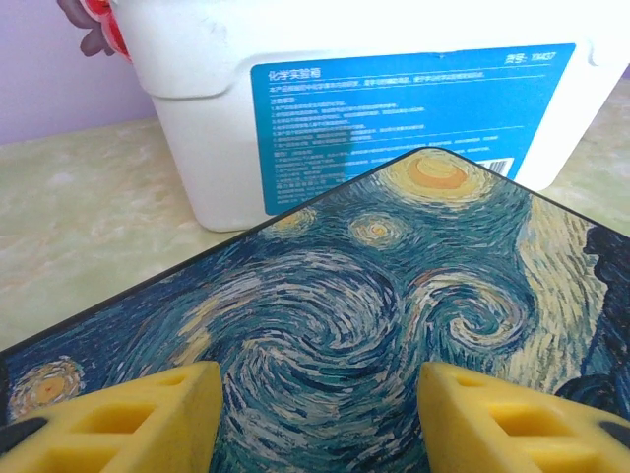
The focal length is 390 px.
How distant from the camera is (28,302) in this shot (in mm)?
226

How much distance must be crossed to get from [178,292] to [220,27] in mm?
119

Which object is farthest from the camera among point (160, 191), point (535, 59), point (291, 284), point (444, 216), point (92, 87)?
point (92, 87)

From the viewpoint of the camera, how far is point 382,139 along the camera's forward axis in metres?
0.232

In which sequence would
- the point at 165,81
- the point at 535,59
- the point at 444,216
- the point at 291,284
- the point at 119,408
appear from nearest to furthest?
the point at 119,408 < the point at 291,284 < the point at 444,216 < the point at 165,81 < the point at 535,59

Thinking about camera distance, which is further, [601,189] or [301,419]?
[601,189]

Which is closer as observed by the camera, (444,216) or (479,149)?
(444,216)

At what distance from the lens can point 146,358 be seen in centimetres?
10.6

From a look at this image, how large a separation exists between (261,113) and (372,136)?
2.65 inches

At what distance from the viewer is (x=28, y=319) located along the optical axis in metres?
0.217

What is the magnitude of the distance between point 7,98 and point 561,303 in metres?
0.457

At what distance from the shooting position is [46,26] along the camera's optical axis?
0.336 meters

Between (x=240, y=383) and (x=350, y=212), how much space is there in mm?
76

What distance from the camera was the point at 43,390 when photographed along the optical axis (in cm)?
10.6

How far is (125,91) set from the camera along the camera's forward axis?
0.394 meters

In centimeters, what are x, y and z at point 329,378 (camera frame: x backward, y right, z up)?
(-10.2, 0.4, -3.8)

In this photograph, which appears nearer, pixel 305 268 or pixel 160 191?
pixel 305 268

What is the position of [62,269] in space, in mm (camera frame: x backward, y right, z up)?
(-245, -162, -21)

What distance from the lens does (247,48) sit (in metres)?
0.179

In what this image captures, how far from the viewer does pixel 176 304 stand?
118 mm

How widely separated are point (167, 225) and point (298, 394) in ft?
0.691

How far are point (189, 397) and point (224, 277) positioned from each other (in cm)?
5.8

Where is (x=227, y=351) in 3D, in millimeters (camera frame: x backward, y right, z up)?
(-107, -24, -32)
